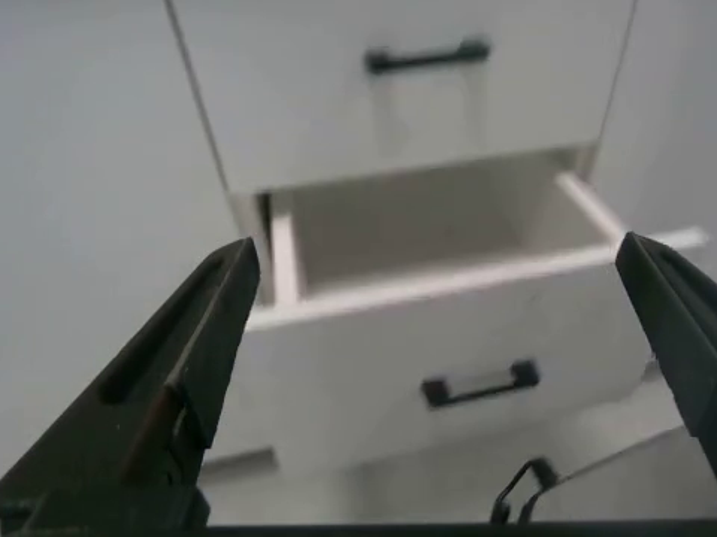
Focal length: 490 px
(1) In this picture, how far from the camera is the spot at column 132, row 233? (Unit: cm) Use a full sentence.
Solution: The camera's distance to the spot at column 132, row 233 comes out to 44.9 cm.
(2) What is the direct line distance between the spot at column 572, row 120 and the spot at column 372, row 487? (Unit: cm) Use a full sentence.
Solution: The 3D distance between the spot at column 572, row 120 and the spot at column 372, row 487 comes to 59.0 cm.
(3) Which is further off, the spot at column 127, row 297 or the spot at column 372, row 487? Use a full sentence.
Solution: Seen from the camera, of the spot at column 127, row 297 and the spot at column 372, row 487 the further one is the spot at column 372, row 487.
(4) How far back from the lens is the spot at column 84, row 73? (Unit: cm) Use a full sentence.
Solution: The z-distance from the camera to the spot at column 84, row 73 is 35.9 cm.
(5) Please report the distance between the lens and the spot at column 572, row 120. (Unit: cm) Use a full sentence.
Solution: From the viewpoint of this photo, the spot at column 572, row 120 is 46.1 cm away.
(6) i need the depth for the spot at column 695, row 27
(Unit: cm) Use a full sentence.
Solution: The spot at column 695, row 27 appears at a camera distance of 42.5 cm.
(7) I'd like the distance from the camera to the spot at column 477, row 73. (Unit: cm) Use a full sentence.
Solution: The camera is separated from the spot at column 477, row 73 by 41.2 cm.
